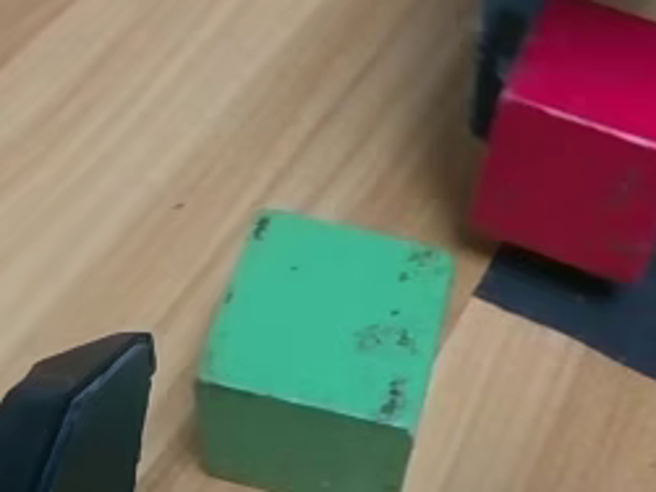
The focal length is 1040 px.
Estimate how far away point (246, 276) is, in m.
0.187
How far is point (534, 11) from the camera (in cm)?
21.4
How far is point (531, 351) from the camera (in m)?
0.230
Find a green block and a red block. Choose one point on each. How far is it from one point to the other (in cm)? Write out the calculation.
Green block: at (333, 312), depth ~ 18.5 cm
Red block: at (599, 126), depth ~ 20.0 cm
Gap across the image ~ 6.2 cm
Depth gap = 20.0 - 18.5 = 1.5 cm
Straight-line distance = sqrt(gap across the image**2 + depth gap**2) = sqrt(6.2**2 + 1.5**2) = 6.4 cm
